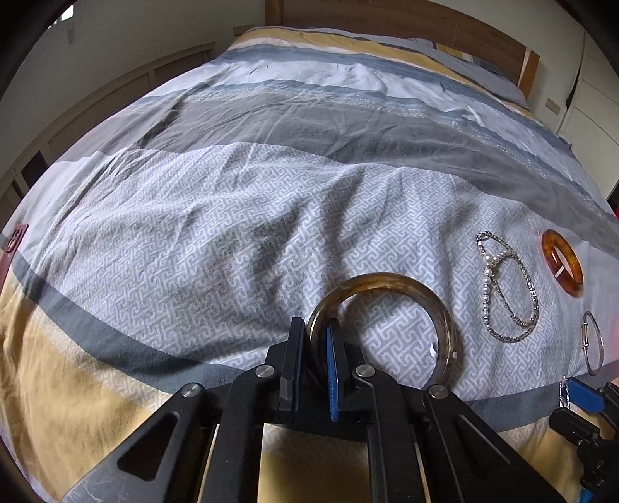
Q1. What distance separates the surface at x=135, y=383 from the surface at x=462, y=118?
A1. 538 mm

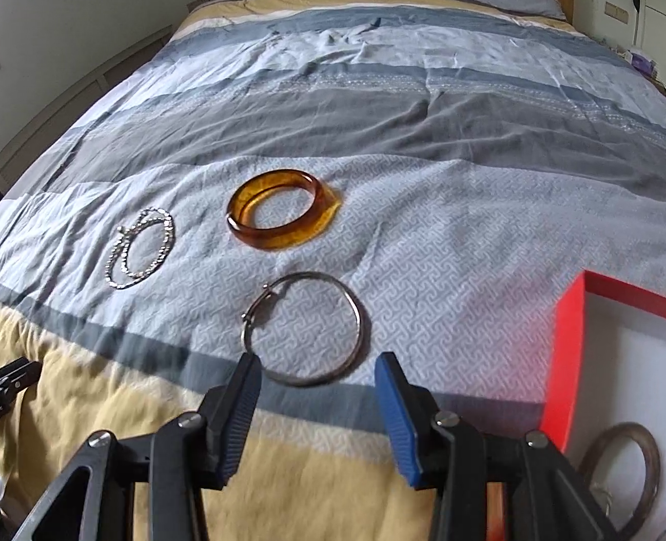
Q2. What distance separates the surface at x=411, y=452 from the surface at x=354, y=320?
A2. 106 mm

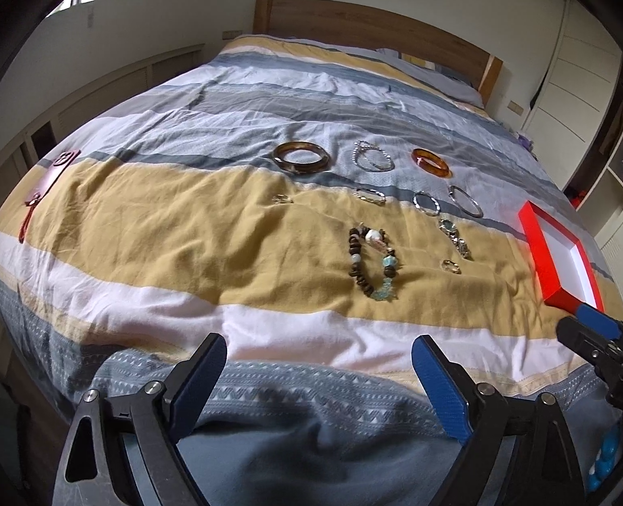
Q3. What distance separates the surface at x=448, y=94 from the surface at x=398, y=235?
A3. 1545 mm

